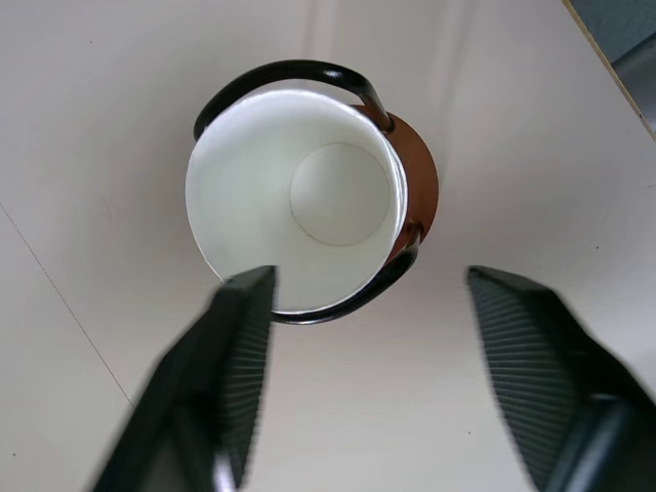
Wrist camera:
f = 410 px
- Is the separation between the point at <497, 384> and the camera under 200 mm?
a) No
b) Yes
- b
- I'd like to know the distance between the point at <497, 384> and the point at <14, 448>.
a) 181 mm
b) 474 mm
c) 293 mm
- b
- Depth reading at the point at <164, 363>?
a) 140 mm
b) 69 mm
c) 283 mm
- b
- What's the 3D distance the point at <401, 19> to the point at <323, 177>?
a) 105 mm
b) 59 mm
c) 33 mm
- a
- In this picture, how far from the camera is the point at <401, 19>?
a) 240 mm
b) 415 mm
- a
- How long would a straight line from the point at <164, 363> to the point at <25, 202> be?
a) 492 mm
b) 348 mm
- b
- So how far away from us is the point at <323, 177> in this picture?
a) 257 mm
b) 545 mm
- a
